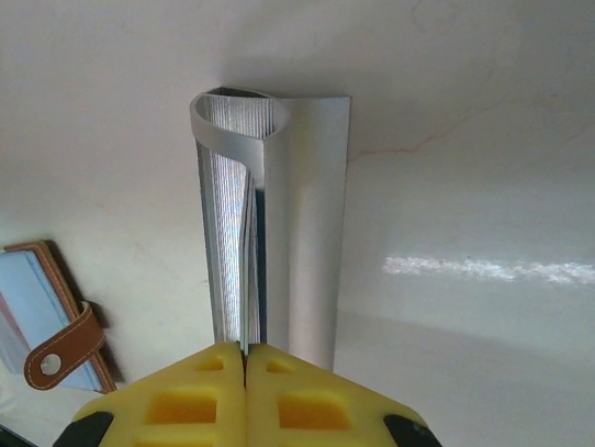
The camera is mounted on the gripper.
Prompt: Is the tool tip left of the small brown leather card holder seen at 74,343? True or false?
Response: false

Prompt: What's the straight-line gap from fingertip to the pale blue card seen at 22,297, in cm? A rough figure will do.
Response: The gap is 22 cm.

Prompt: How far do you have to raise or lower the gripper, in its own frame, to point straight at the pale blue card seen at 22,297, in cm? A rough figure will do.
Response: It's 9 cm down.

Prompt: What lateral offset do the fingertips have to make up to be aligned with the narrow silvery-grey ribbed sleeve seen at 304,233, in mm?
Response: Close to 17 mm right.

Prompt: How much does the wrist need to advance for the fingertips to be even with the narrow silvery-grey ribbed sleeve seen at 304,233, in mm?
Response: Estimated 42 mm.

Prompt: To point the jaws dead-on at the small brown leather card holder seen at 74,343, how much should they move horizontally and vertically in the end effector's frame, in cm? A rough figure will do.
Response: Go 9 cm left and 9 cm down.

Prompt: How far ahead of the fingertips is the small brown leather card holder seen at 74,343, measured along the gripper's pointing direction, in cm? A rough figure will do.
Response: I'd say 10 cm.

